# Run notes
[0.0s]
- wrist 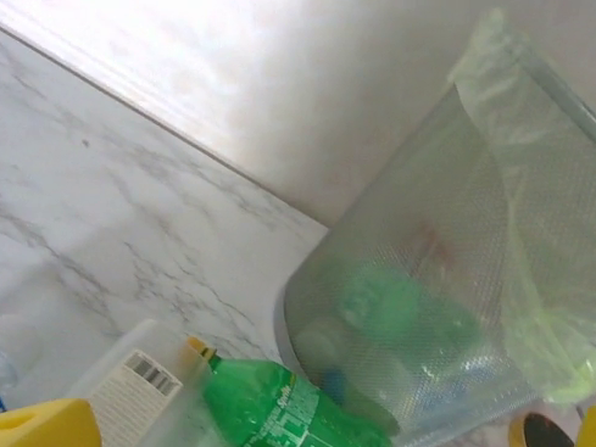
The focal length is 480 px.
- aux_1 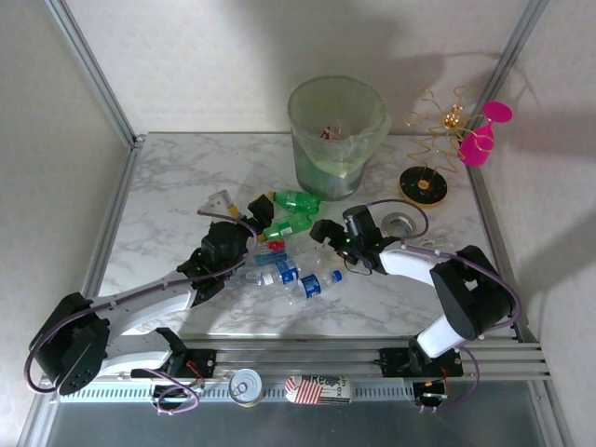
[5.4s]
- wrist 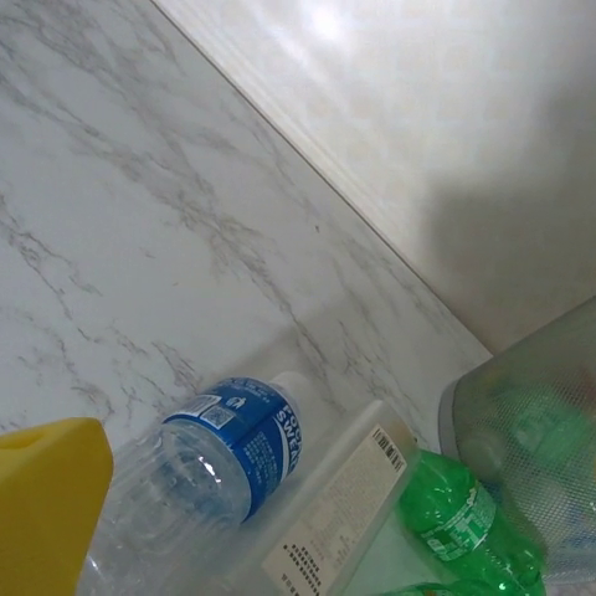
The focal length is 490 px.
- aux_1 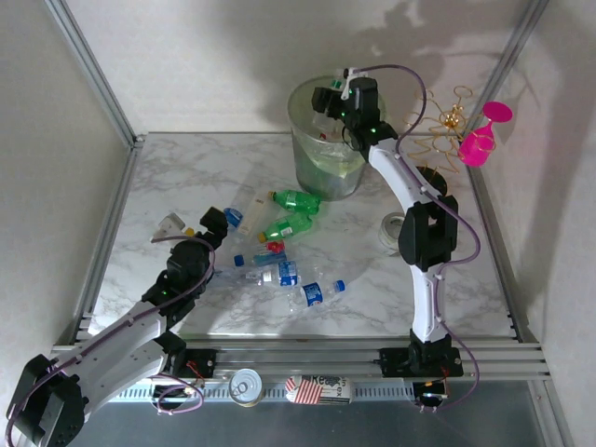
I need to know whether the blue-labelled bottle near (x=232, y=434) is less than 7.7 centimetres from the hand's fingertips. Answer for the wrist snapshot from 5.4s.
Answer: No
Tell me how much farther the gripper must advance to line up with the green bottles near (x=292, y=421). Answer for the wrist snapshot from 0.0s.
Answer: ~14.5 centimetres
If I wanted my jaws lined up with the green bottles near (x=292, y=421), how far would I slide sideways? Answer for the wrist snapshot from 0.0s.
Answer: Left 2.9 centimetres
